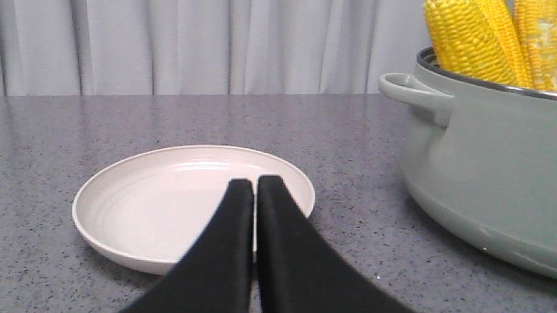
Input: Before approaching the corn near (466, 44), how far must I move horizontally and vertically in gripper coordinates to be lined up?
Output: Right: 6.5 inches, down: 0.8 inches.
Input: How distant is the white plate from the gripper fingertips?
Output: Approx. 11.4 inches.
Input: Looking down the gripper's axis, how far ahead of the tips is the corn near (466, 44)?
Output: Approx. 9.1 inches.
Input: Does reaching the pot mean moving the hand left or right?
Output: Right.
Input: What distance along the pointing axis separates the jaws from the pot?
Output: Approx. 6.6 inches.
